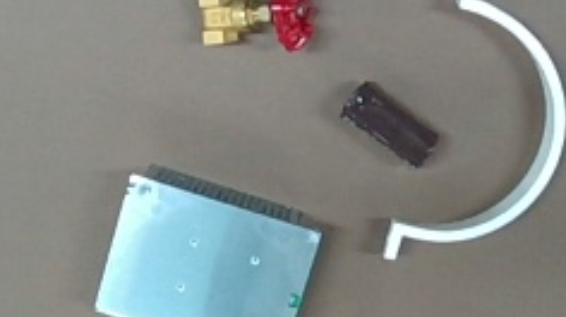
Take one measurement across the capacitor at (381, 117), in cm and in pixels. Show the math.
Physical span ≈ 6.7 cm
Opposite edges: (348, 94), (433, 153)
Span in pixels = √((433 - 348)² + (153 - 94)²) = 103 px
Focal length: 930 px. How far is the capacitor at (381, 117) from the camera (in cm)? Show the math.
Depth = focal length · physical span / span in pixels = 930 · 6.7 / 103 = 60.5 cm
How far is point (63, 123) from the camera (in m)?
0.640
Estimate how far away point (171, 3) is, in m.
0.624
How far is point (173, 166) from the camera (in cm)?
64.0
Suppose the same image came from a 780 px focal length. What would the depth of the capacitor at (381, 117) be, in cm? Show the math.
Depth = focal length · physical span / span in pixels = 780 · 6.7 / 103 = 50.7 cm
